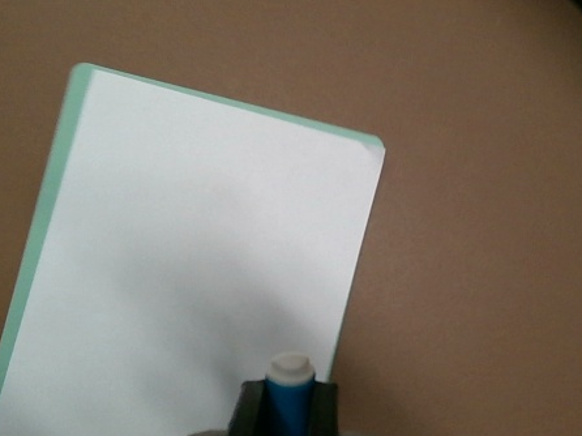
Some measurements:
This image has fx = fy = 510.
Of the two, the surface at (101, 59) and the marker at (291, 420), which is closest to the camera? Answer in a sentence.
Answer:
The marker at (291, 420) is the nearer one.
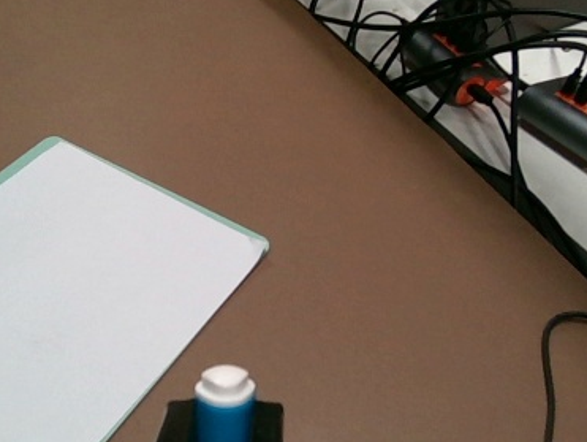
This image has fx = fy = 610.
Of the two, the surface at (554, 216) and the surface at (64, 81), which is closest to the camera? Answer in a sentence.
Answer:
The surface at (554, 216) is the nearer one.
